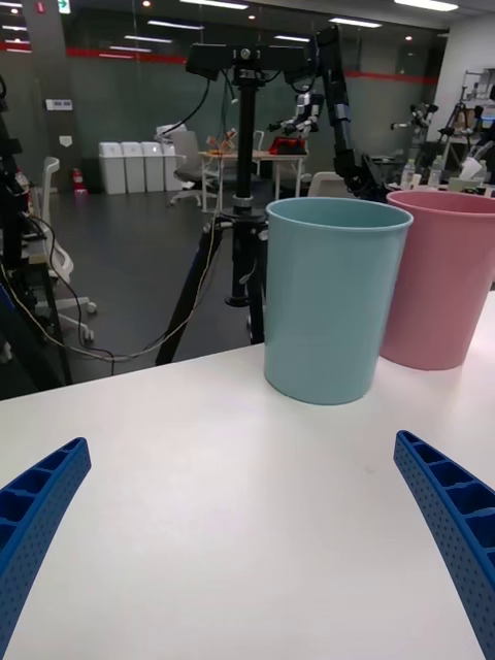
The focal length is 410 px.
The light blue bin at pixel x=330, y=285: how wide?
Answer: About 0.141 m.
